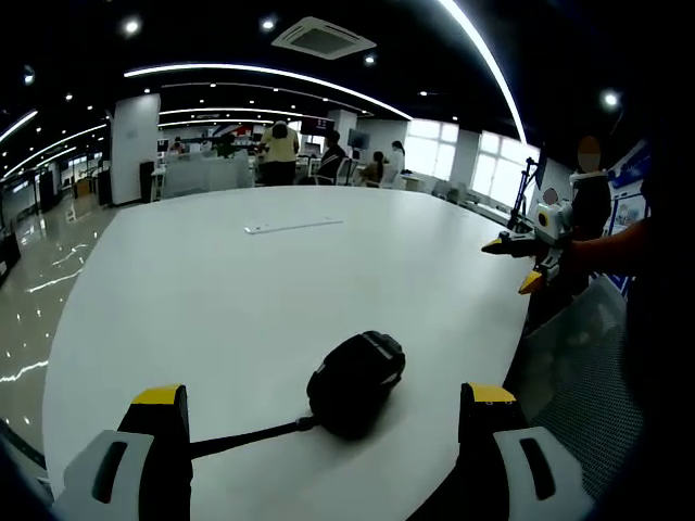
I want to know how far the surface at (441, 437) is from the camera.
The surface at (441, 437) sits about 6.7 in away.
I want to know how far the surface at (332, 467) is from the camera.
The surface at (332, 467) sits about 5.8 in away.
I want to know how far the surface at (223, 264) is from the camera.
The surface at (223, 264) sits about 15.7 in away.
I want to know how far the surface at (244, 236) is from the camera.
The surface at (244, 236) sits about 20.4 in away.
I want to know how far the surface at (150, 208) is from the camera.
The surface at (150, 208) sits about 27.0 in away.
